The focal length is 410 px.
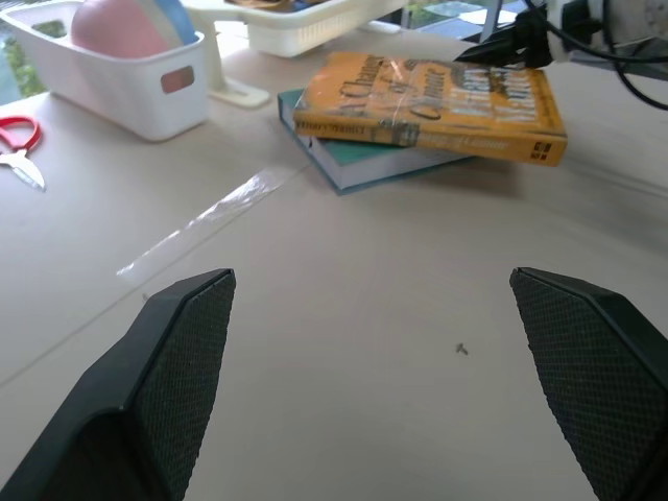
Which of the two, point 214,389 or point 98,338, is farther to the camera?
point 98,338

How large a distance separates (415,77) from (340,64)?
7.9cm

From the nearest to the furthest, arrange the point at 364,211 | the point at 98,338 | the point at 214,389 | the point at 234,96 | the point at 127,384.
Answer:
1. the point at 127,384
2. the point at 214,389
3. the point at 98,338
4. the point at 364,211
5. the point at 234,96

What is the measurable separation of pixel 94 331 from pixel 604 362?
248mm

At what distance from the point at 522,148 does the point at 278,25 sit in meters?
0.261

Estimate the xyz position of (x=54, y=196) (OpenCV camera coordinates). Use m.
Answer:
(-0.224, -0.044, 0.328)

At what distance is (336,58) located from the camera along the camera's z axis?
425 millimetres

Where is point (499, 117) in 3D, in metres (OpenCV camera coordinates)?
(0.133, -0.107, 0.328)

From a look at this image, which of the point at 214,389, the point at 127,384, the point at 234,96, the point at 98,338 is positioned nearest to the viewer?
the point at 127,384

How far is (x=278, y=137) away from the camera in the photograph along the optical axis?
0.407 meters

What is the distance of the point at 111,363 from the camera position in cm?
6.2

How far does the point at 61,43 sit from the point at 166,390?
42.8 centimetres

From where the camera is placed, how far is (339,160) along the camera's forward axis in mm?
323

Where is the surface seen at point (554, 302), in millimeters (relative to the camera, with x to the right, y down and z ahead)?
(46, 11, 85)

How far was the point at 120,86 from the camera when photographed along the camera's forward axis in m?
0.352

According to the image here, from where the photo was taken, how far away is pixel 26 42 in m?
0.406

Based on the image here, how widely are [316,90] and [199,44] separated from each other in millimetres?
117

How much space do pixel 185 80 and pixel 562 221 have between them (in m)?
0.350

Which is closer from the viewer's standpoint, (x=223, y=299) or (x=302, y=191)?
(x=223, y=299)

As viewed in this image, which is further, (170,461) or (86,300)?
(86,300)

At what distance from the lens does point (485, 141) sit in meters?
0.315

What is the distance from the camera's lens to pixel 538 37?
380mm

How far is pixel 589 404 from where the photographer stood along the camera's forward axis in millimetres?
72
